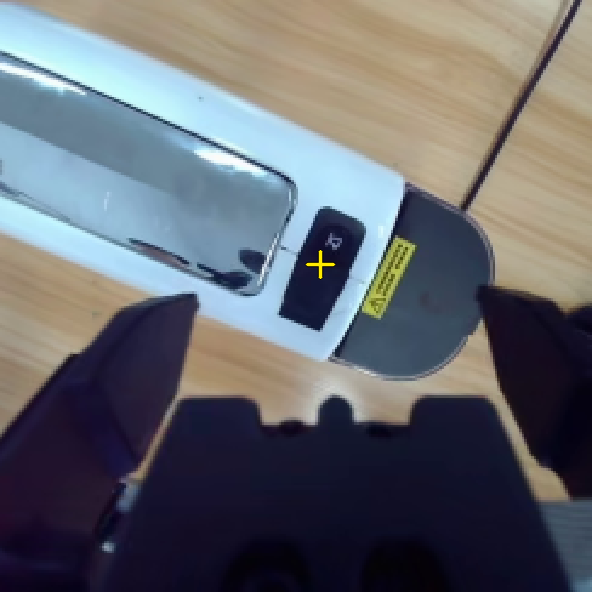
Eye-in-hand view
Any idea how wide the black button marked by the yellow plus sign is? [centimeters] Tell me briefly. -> roughly 2.1 cm
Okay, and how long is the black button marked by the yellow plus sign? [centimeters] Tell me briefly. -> 4.8 cm, roughly.
